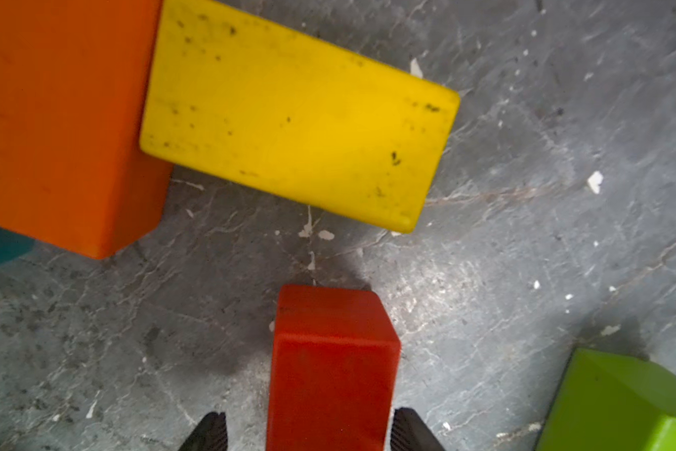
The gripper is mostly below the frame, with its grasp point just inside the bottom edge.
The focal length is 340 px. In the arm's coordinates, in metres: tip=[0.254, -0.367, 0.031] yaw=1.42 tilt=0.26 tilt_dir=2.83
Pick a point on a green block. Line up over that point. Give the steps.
Green block: at (645, 450)
Spot straight below the gripper: (309, 436)
Gap right in the picture: about 0.088 m
Gap up in the picture: about 0.001 m
Picture right, in the arm's axes = (cos(yaw), sin(yaw)) = (cos(1.42), sin(1.42)) = (0.150, 0.989)
Picture up, in the arm's axes = (-sin(yaw), cos(yaw)) = (-0.989, 0.150)
Move = gap right * picture right + gap up * picture up = 0.088 * (0.150, 0.989) + 0.001 * (-0.989, 0.150) = (0.012, 0.087) m
Target = tip + move = (0.254, -0.367) + (0.012, 0.087) = (0.266, -0.280) m
Length of the move = sqrt(0.012^2 + 0.087^2) = 0.088 m
Lined up before the move (within 0.02 m)? 0.088 >= 0.02, so no
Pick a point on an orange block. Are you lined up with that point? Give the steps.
Orange block: at (58, 180)
Spot straight below the gripper: (309, 436)
Gap right in the picture: about -0.049 m
Gap up in the picture: about 0.067 m
Picture right, in the arm's axes = (cos(yaw), sin(yaw)) = (cos(1.42), sin(1.42)) = (0.150, 0.989)
Picture up, in the arm's axes = (-sin(yaw), cos(yaw)) = (-0.989, 0.150)
Move = gap right * picture right + gap up * picture up = -0.049 * (0.150, 0.989) + 0.067 * (-0.989, 0.150) = (-0.074, -0.038) m
Target = tip + move = (0.254, -0.367) + (-0.074, -0.038) = (0.180, -0.405) m
Length of the move = sqrt((-0.074)^2 + (-0.038)^2) = 0.083 m
Lined up (within 0.02 m)? 0.083 >= 0.02, so no
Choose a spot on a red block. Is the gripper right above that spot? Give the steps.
Red block: at (335, 338)
Spot straight below the gripper: (309, 436)
Gap right in the picture: about 0.005 m
Gap up in the picture: about 0.034 m
Picture right, in the arm's axes = (cos(yaw), sin(yaw)) = (cos(1.42), sin(1.42)) = (0.150, 0.989)
Picture up, in the arm's axes = (-sin(yaw), cos(yaw)) = (-0.989, 0.150)
Move = gap right * picture right + gap up * picture up = 0.005 * (0.150, 0.989) + 0.034 * (-0.989, 0.150) = (-0.033, 0.010) m
Target = tip + move = (0.254, -0.367) + (-0.033, 0.010) = (0.221, -0.357) m
Length of the move = sqrt((-0.033)^2 + 0.010^2) = 0.034 m
Lined up (within 0.02 m)? 0.034 >= 0.02, so no
